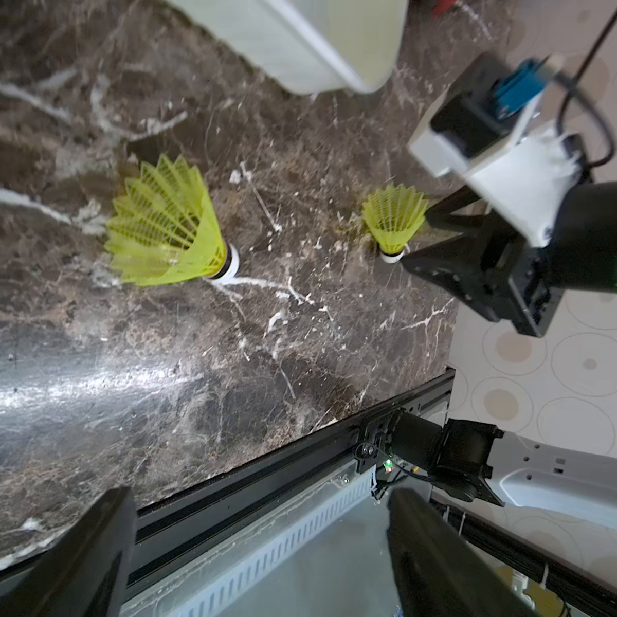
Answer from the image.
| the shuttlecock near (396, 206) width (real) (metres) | 0.06 |
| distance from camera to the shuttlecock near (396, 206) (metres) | 0.37 |
